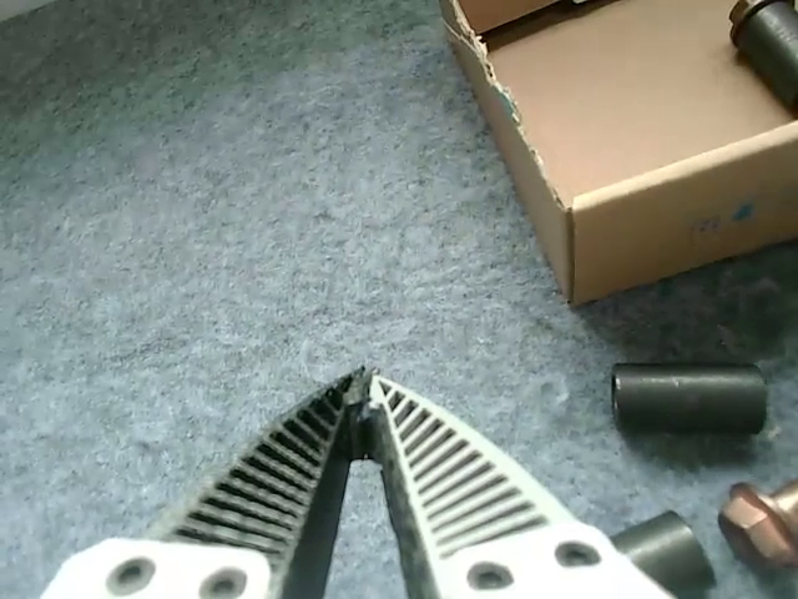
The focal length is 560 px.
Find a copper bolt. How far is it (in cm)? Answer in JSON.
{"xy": [757, 523], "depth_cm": 12.6}
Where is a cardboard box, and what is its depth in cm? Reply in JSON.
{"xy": [650, 150], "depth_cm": 19.4}
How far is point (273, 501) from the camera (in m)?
0.090
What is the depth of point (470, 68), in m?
0.206
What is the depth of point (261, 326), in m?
0.210
